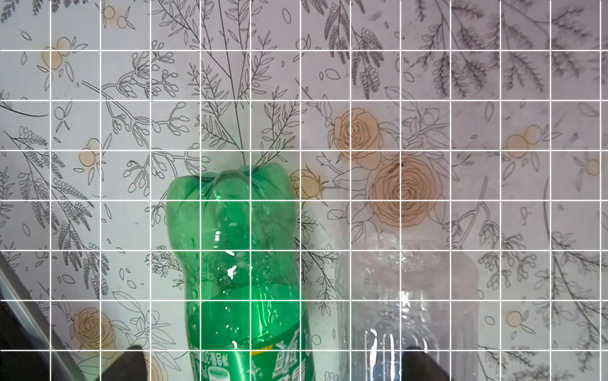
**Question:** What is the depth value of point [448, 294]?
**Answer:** 19.0 cm.

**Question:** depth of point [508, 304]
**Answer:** 19.1 cm.

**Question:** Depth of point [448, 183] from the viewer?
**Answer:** 18.2 cm.

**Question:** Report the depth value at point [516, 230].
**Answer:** 18.6 cm.

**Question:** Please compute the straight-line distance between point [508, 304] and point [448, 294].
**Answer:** 3.5 cm.

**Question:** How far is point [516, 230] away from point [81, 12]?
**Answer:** 27.8 cm.

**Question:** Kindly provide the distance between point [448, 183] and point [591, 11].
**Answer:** 10.9 cm.

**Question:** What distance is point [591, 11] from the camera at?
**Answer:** 17.3 cm.

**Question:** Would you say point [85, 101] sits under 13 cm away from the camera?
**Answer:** No.

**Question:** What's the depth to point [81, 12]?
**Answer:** 16.6 cm.

